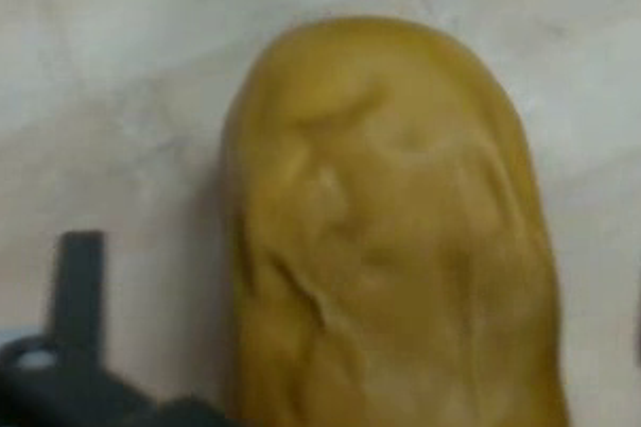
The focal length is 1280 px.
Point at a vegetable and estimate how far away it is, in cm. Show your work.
Position in the image: (395, 283)
Opposite edges: (234, 255), (548, 240)
Size in the image = √((548 - 234)² + (255 - 240)²) = 314 px
True size ≈ 4.6 cm
Distance from the camera = focal length · true size / size in the image = 1280 · 4.6 / 314 = 18.8 cm
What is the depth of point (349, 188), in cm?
18.7
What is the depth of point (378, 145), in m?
0.189
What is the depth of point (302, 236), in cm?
18.6
